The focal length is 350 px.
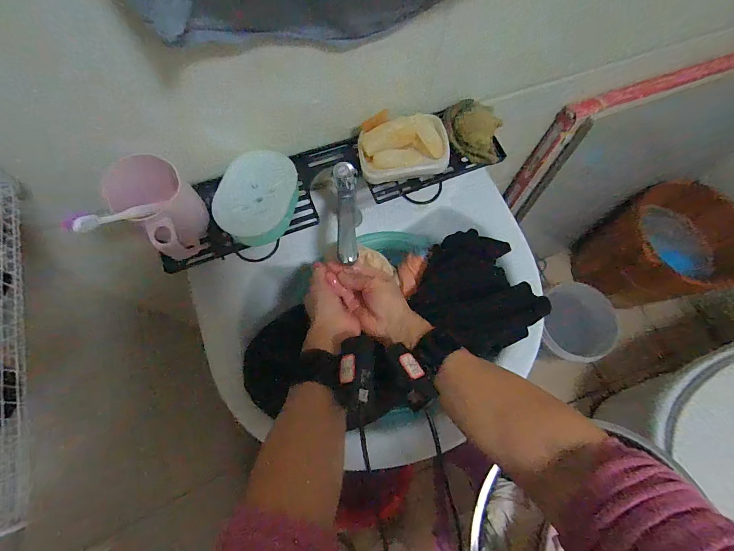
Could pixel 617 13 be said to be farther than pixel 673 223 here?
No

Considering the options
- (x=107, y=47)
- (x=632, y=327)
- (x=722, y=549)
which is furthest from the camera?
(x=632, y=327)

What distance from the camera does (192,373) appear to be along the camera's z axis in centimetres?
48.1

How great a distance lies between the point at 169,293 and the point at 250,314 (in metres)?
0.115

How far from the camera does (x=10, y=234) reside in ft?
1.044

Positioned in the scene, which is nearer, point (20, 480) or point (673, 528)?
point (673, 528)

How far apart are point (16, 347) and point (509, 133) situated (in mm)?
1009

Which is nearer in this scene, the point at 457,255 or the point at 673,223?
the point at 457,255

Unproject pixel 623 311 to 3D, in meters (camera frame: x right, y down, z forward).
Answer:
(0.785, 0.111, 1.073)

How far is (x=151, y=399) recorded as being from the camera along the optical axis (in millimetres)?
440

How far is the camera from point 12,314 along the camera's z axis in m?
0.291

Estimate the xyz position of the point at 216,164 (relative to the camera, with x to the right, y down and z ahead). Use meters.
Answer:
(-0.186, -0.137, 0.434)

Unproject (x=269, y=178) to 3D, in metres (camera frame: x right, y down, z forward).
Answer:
(-0.125, -0.125, 0.452)

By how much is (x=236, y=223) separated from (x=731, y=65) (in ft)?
2.861

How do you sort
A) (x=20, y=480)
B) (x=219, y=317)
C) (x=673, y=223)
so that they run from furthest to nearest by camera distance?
(x=673, y=223)
(x=219, y=317)
(x=20, y=480)

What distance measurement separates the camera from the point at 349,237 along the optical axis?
1.477 ft

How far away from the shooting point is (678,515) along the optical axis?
0.710 ft

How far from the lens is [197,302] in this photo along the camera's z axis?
50.2 centimetres

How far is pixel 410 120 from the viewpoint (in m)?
0.458

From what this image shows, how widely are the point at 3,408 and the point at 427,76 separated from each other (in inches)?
20.92

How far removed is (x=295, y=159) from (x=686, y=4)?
2.361ft

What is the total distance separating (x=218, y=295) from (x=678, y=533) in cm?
52.5

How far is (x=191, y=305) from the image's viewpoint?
0.497m
